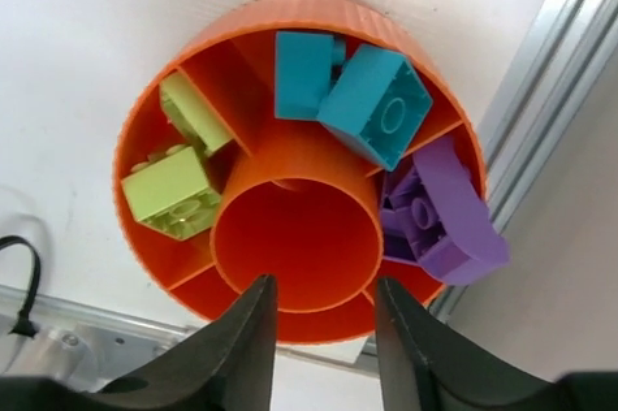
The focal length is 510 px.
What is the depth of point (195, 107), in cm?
18.5
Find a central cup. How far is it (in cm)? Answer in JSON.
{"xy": [323, 250], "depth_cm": 22.7}
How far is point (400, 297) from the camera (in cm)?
12.2
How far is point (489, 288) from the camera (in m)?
0.371
